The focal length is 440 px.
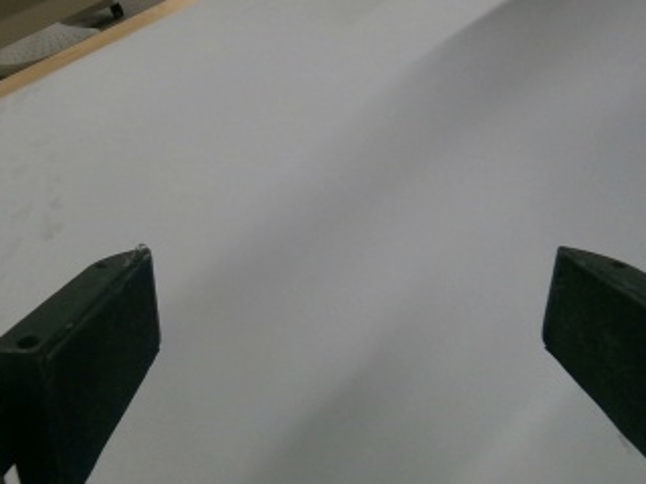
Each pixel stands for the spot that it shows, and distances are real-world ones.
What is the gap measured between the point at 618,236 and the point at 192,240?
0.18 meters

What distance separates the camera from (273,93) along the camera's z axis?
27.9 cm

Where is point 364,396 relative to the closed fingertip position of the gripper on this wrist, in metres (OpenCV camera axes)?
(0.010, 0.047, 0.042)

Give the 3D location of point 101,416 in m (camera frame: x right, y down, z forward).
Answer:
(-0.038, 0.030, 0.073)

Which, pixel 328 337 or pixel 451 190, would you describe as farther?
pixel 451 190

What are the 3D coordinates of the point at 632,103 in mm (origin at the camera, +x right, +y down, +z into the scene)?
(155, -69, 225)

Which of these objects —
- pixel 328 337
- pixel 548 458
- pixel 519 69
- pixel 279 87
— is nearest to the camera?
pixel 548 458

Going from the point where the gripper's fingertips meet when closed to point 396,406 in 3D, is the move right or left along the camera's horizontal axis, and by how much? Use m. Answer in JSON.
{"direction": "right", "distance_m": 0.021}

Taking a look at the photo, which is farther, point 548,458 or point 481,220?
point 481,220

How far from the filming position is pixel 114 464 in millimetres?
153

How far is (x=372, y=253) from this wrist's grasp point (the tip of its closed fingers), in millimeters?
81

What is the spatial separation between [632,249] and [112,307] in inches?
7.38

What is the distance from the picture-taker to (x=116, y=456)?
15.4 cm

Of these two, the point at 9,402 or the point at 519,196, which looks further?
the point at 519,196

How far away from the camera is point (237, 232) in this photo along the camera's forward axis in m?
0.21

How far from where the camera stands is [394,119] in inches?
9.66

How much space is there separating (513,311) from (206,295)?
0.411 ft

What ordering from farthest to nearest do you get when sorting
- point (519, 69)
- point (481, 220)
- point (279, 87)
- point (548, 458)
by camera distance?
point (279, 87)
point (519, 69)
point (481, 220)
point (548, 458)

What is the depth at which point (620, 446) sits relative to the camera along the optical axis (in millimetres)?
136

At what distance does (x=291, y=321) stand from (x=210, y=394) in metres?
0.04

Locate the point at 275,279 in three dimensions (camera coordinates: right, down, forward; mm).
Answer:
(-21, 16, 192)

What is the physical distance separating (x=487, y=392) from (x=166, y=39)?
0.35 meters

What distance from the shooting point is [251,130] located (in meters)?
0.26

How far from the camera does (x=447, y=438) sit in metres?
0.14

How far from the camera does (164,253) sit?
210 millimetres

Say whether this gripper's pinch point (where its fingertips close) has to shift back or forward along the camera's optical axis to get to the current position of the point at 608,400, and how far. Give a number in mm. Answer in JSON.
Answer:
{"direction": "back", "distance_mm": 32}

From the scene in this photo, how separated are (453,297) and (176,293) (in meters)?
0.12
